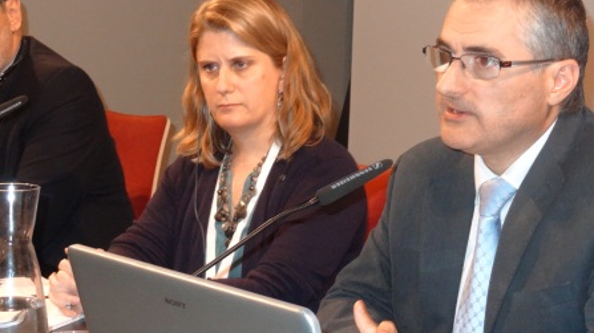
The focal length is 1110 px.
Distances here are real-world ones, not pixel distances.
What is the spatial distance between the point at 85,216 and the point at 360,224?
939 millimetres

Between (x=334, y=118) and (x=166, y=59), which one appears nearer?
(x=334, y=118)

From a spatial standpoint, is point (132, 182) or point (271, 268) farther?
point (132, 182)

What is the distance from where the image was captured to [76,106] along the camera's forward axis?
2.98 meters

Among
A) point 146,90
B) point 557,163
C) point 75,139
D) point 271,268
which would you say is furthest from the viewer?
point 146,90

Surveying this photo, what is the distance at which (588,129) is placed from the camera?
69.9 inches

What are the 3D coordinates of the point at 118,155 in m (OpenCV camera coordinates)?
(-0.54, -0.03, 3.37)

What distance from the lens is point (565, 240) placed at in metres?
1.65

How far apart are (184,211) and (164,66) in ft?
9.20

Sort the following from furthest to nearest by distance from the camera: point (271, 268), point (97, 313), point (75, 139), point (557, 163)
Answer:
point (75, 139) > point (271, 268) > point (557, 163) > point (97, 313)

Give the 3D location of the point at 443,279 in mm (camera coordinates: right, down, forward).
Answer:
(238, 184, 1814)

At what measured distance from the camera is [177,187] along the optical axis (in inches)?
102

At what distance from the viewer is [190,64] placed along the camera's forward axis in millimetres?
2578

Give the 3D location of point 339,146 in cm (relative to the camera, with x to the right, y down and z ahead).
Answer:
(9, -4, 244)

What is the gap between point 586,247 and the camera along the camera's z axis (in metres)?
1.62

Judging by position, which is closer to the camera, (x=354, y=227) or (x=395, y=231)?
(x=395, y=231)

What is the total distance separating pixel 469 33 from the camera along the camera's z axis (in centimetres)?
174

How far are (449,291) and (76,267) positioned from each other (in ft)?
2.47

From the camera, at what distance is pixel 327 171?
92.7 inches

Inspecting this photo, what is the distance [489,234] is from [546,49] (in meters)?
0.30

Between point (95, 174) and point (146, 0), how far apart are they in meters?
2.35

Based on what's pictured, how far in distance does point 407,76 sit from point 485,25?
114 inches

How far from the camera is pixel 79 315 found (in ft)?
6.26
